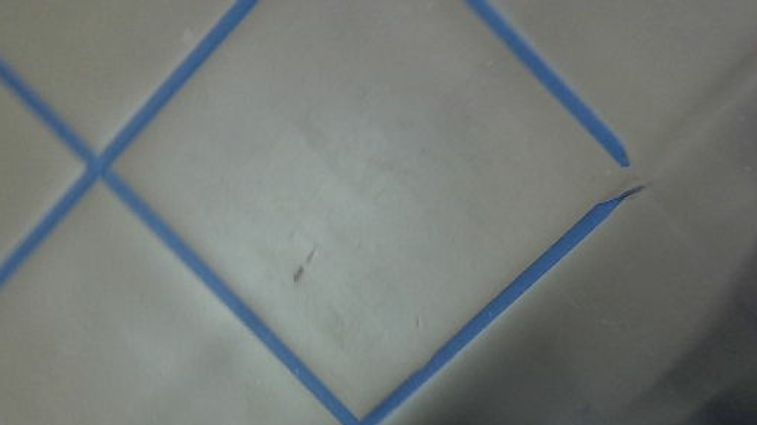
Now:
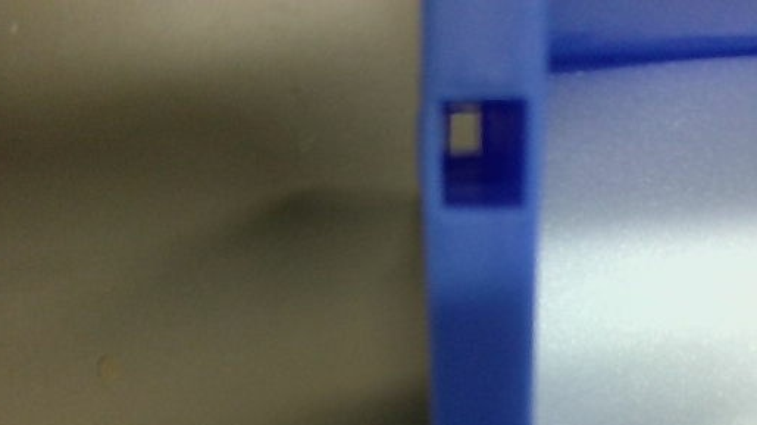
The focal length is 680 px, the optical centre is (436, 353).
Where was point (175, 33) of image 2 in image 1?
out of view
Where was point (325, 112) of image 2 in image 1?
out of view
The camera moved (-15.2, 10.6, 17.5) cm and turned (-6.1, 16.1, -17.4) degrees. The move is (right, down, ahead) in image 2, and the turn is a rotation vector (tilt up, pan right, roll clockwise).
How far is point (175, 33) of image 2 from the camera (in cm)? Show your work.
Match in image 1: out of view, so can't triangulate
Estimated depth ≈ 22.3 cm
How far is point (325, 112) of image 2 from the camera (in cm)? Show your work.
Match in image 1: out of view, so can't triangulate
Estimated depth ≈ 23.6 cm
